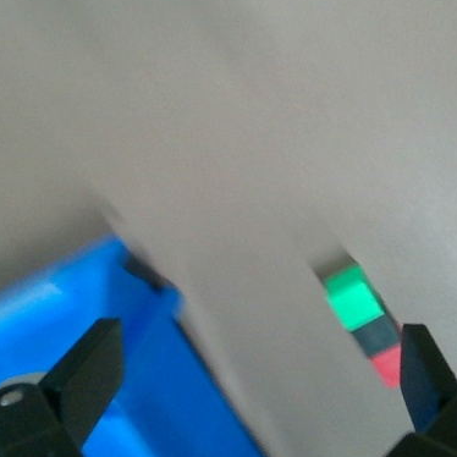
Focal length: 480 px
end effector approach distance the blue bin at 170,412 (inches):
7
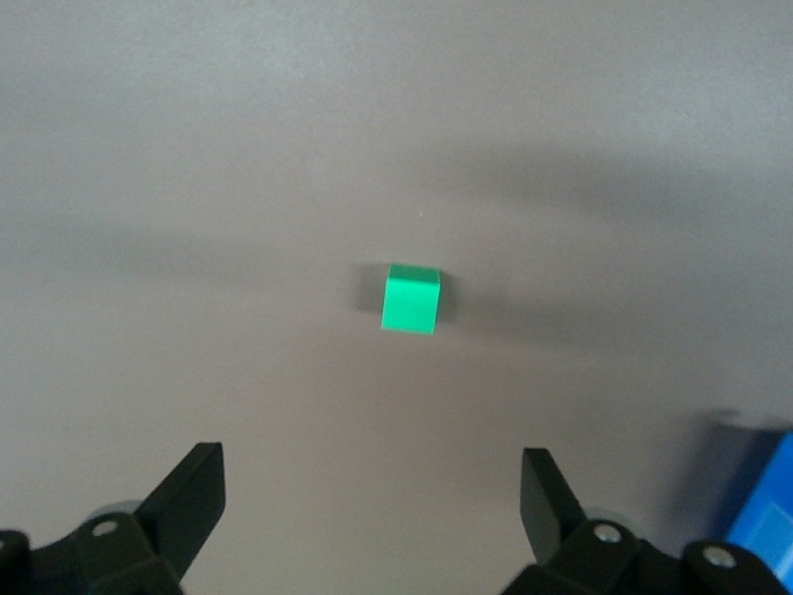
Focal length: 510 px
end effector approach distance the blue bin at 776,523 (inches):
7
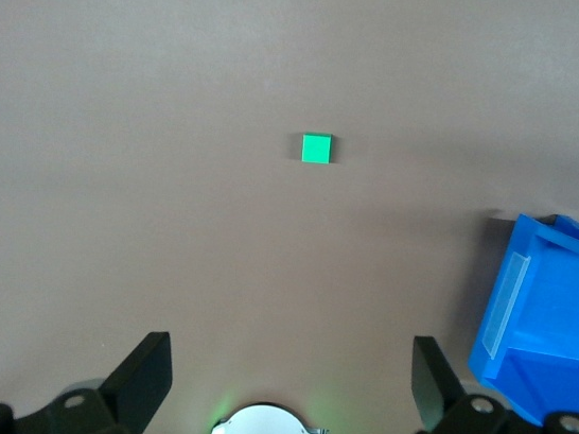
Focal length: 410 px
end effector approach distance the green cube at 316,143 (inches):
15
